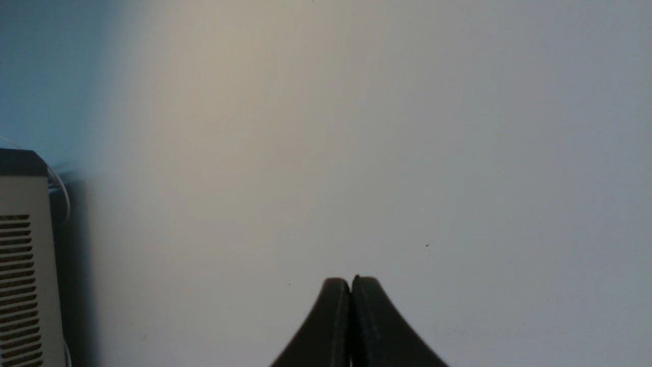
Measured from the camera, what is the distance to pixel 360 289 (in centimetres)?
10.7

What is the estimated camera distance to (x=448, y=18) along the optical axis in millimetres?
265

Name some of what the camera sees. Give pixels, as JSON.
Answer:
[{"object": "vented grey box", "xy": [23, 265]}]

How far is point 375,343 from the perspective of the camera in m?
0.082

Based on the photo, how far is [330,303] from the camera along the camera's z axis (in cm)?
9.8

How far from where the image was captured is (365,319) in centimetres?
9.1

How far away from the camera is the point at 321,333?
8.5cm
